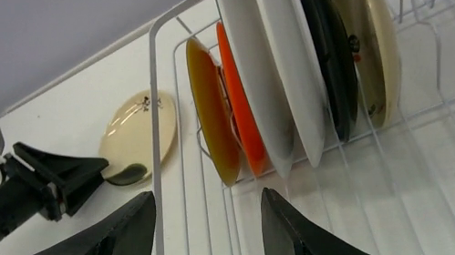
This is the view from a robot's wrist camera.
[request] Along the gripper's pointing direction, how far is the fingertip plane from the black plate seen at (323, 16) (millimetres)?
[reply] ~152mm
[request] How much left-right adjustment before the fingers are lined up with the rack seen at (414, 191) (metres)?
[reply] right by 0.170m
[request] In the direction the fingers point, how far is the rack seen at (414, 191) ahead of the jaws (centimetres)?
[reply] ~8.6cm
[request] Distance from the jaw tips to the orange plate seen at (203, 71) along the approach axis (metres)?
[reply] ~0.161m
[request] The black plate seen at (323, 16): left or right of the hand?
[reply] right
